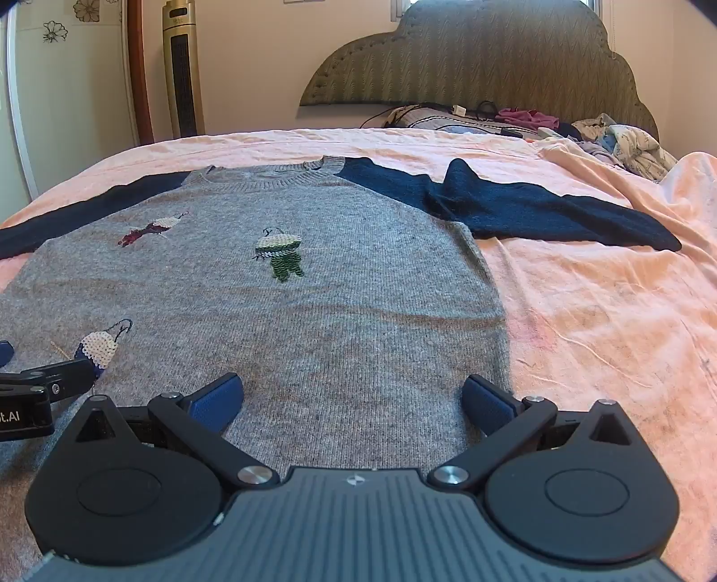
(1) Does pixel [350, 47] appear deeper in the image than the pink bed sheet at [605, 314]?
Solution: yes
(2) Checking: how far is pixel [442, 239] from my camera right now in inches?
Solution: 9.5
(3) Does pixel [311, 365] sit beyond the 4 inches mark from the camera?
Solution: yes
